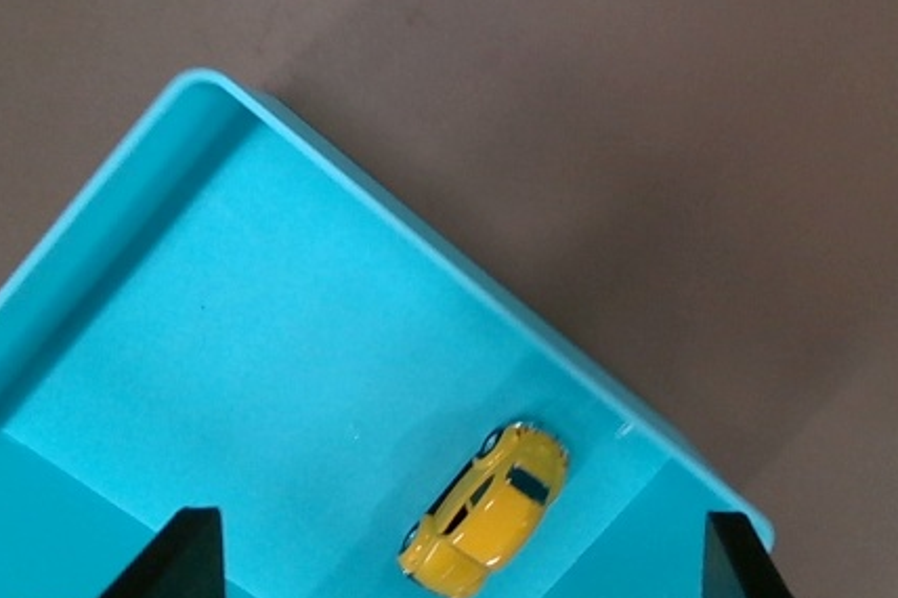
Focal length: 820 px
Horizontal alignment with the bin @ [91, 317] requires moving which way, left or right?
left
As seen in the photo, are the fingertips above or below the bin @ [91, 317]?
below
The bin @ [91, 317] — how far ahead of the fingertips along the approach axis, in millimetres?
228 millimetres
